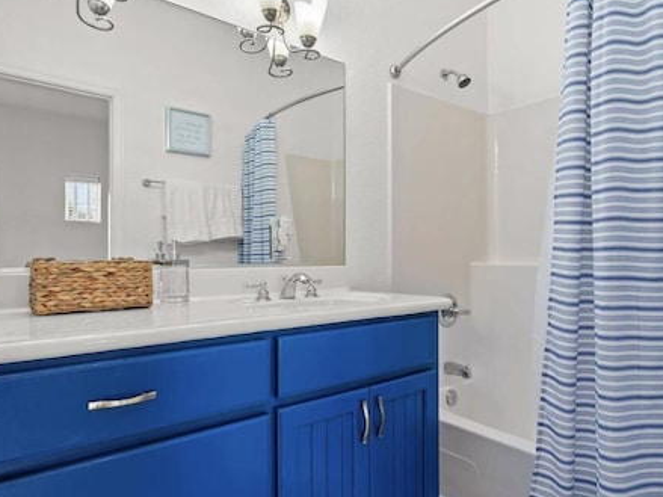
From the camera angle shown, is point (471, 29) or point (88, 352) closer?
point (88, 352)

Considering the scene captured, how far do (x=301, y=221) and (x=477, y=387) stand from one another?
1.26 metres

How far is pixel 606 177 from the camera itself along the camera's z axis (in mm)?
1151

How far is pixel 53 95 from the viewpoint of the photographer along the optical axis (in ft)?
4.09

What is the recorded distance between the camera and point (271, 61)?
65.6 inches

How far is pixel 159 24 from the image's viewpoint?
1423 mm

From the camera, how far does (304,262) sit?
173 centimetres

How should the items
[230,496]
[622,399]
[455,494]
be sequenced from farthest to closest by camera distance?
[455,494] > [622,399] > [230,496]

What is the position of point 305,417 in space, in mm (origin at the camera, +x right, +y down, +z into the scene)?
(-61, 410, 1066)

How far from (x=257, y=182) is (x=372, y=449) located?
3.21 ft

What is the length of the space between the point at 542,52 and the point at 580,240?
1.37 m

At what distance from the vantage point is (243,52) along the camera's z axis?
1.60m

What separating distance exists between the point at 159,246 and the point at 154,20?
72 centimetres

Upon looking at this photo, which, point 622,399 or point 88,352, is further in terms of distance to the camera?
point 622,399

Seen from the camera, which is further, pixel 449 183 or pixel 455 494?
pixel 449 183

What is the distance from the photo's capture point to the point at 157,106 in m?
1.41

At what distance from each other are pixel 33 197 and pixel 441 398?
6.07ft

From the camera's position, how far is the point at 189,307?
1.28m

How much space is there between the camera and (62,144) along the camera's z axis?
1253 mm

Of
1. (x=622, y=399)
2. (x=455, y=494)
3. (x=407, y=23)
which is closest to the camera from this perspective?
(x=622, y=399)

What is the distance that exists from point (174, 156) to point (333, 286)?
77 cm

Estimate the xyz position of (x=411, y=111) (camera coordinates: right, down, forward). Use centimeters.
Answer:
(38, -64, 205)

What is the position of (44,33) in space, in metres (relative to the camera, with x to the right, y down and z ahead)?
(-0.79, -0.59, 1.24)
